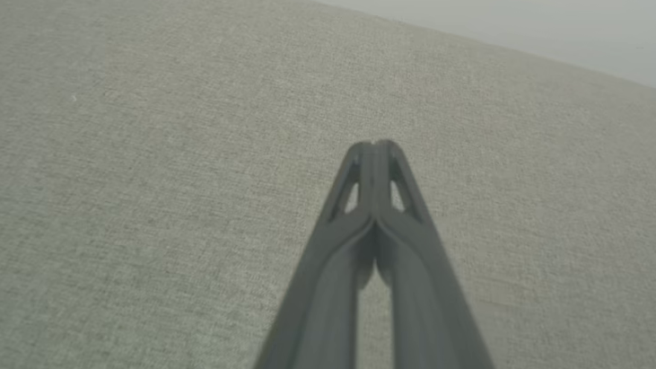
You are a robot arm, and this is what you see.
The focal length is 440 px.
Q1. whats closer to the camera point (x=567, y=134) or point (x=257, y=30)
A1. Closer: point (x=567, y=134)

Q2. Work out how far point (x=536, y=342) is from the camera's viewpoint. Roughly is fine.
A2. Point (x=536, y=342) sits about 208 mm away.

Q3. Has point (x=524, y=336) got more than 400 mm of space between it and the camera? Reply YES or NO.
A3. NO

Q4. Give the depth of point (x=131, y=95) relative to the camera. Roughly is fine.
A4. The depth is 288 mm.

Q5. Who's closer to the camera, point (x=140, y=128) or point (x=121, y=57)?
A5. Point (x=140, y=128) is the nearer one.

